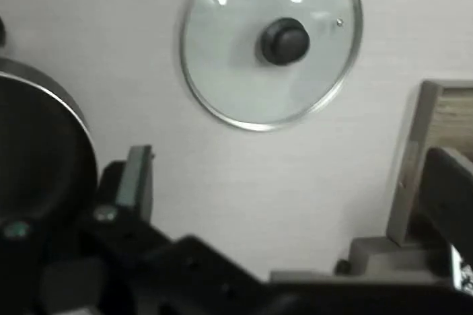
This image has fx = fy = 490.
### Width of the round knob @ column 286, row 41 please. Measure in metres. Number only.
0.059

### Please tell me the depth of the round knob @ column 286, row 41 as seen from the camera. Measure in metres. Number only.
0.592

